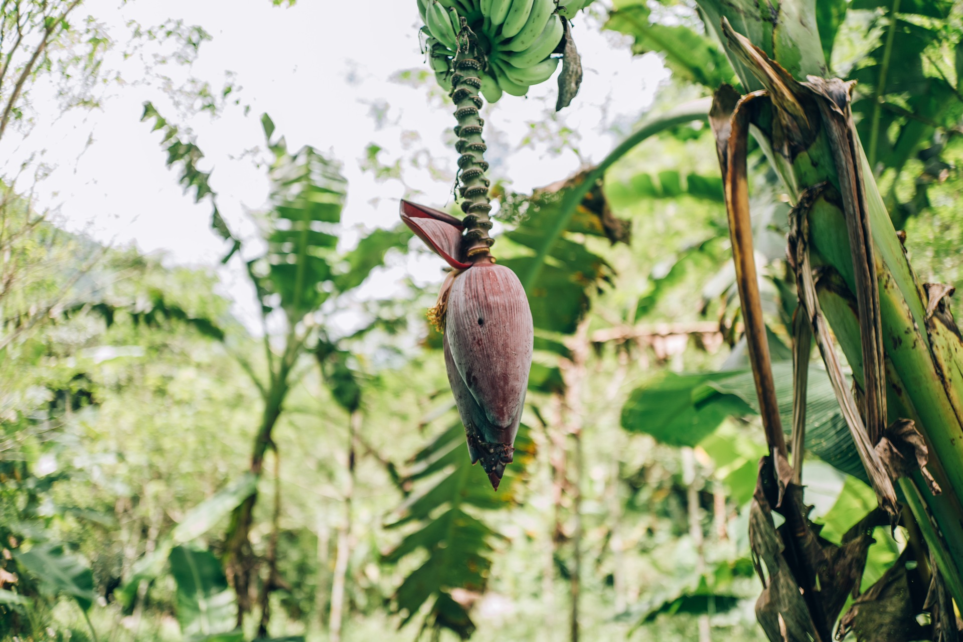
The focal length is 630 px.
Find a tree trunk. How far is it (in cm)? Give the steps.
Location: (247, 507)
Endpoints: (237, 625), (285, 359)
Size in the image = sqrt((285 - 237)^2 + (625 - 359)^2) = 270 px
Real size ≈ 138.2 cm
Distance = focal length * real size / size in the image = 630 * 138.2 / 270 = 322.5 cm
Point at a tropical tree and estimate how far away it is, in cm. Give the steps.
Location: (290, 303)
Endpoints: (263, 630), (271, 122)
Size in the image = sqrt((271 - 263)^2 + (630 - 122)^2) = 508 px
Real size ≈ 281.8 cm
Distance = focal length * real size / size in the image = 630 * 281.8 / 508 = 349.5 cm
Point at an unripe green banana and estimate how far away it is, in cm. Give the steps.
Location: (538, 45)
Endpoints: (512, 65), (563, 26)
Size in the image = sqrt((563 - 512)^2 + (65 - 26)^2) = 64 px
Real size ≈ 10.9 cm
Distance = focal length * real size / size in the image = 630 * 10.9 / 64 = 107.3 cm
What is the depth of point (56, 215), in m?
1.45
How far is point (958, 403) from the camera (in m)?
1.10
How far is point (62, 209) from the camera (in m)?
1.46
